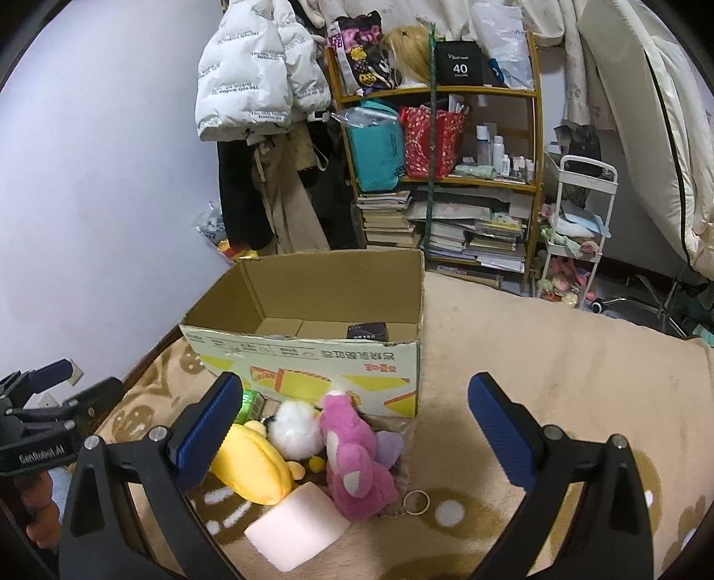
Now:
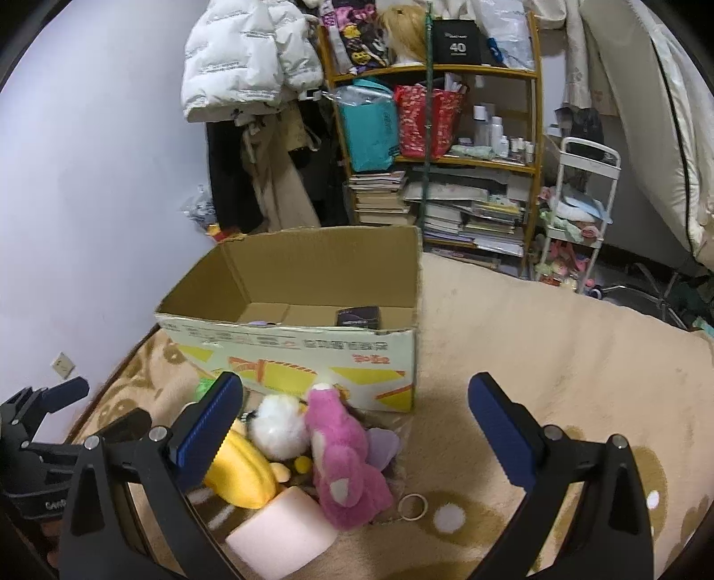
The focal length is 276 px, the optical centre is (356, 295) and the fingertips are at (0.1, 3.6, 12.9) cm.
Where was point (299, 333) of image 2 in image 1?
[317, 344]
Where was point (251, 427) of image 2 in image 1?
[270, 429]
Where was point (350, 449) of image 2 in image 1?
[361, 447]
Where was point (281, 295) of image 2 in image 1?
[294, 311]
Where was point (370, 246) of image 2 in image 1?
[377, 268]
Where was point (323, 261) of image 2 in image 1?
[335, 281]
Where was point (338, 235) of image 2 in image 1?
[349, 257]
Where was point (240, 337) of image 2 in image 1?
[263, 349]
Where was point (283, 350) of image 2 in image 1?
[301, 360]
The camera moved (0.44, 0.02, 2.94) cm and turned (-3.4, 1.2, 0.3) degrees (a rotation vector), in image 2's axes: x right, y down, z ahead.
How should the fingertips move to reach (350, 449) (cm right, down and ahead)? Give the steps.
Same point in image 1: (361, 447)
Lens distortion: noticeable, but triangulation still works here
Without the rotation = (361, 447) rotated by (3.4, -1.2, -0.3) degrees = (356, 426)
Disparity in y = 426 - 449 = -23 px
Pixels from centre = 426 - 295 = 131 px
Depth = (focal length · move down - pixels from centre · move ahead) / disparity = (276 · 0.02 - 131 · 2.94) / (-23) = (5.52 - 385.14) / (-23) = -379.62 / (-23) = 16.5 cm
Right of the camera ≈ -0.4 cm
Down from the camera ≈ 10.3 cm
From the fingertips = (right, down, depth) - fingertips = (-0.4, 10.3, 16.5) - (0.1, 3.6, 12.9) = (-0.5, 6.7, 3.6) cm
If I closed now, would that point be between the fingertips? no
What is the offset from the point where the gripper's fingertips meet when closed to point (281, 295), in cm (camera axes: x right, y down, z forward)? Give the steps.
Same point in image 1: (294, 311)
Lens distortion: small
Without the rotation = (294, 311) rotated by (3.4, -1.2, -0.3) degrees = (288, 295)
Disparity in x = 288 - 281 = 7 px, too small to triangulate
Depth ≈ 36.2 cm
Right of the camera ≈ -10.1 cm
Down from the camera ≈ -0.1 cm
From the fingertips = (right, down, depth) - fingertips = (-10.1, -0.1, 36.2) - (0.1, 3.6, 12.9) = (-10.2, -3.7, 23.3) cm
If I closed now, would that point be between the fingertips? no
